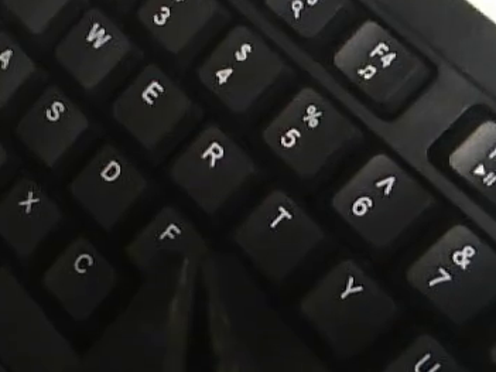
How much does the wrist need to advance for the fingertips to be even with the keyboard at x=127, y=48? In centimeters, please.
5.1
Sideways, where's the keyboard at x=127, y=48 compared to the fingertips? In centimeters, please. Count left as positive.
1.4
